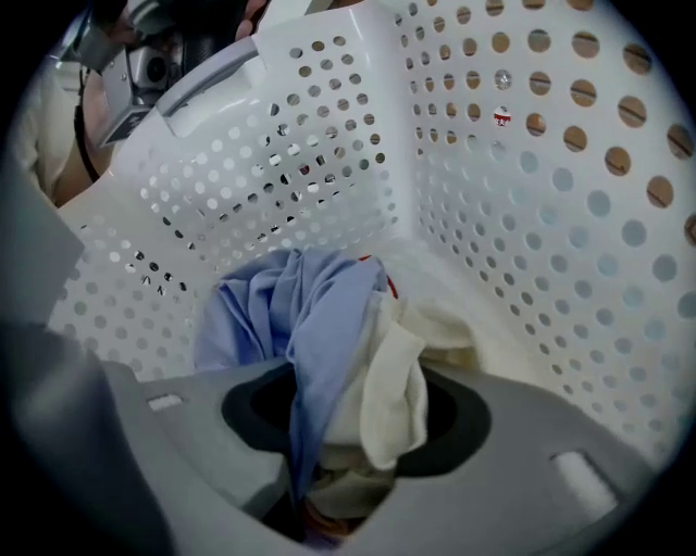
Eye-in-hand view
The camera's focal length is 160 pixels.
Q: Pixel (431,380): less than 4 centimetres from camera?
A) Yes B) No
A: B
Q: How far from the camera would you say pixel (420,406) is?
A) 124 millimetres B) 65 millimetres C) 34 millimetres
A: B
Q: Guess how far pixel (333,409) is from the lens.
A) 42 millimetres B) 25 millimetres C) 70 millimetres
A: C
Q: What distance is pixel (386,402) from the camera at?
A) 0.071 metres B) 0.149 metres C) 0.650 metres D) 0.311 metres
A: A
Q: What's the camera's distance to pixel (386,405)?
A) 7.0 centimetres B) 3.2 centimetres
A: A
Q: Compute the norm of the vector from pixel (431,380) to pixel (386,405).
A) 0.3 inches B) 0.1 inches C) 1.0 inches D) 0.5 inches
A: C
